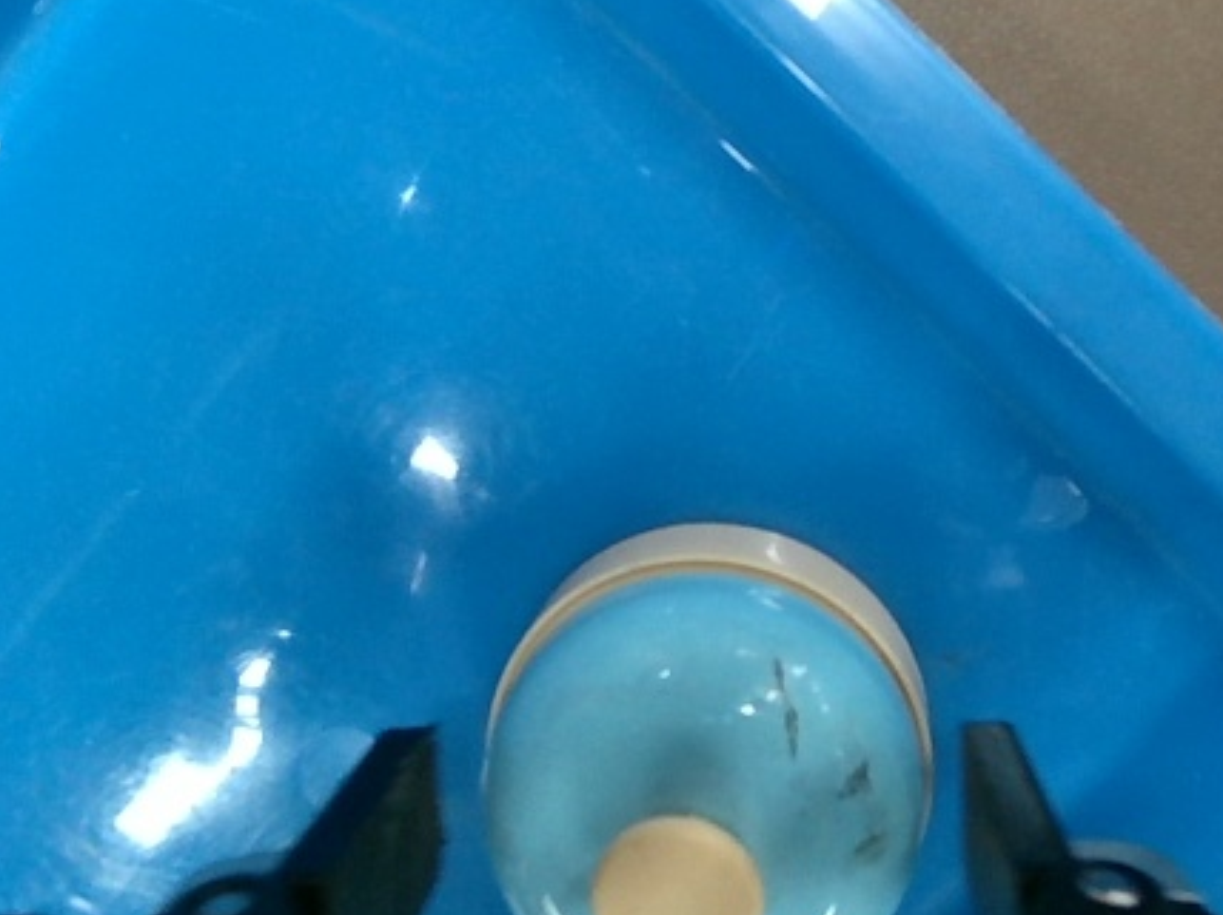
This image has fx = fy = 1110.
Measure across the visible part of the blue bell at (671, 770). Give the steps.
Actual size ≈ 6.0 cm
Opposite edges: (486, 756), (930, 790)
Size in pixels = √((930 - 486)² + (790 - 756)²) = 445 px
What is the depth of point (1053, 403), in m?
0.147
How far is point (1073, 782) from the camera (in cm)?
16.9
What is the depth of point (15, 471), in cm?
17.1
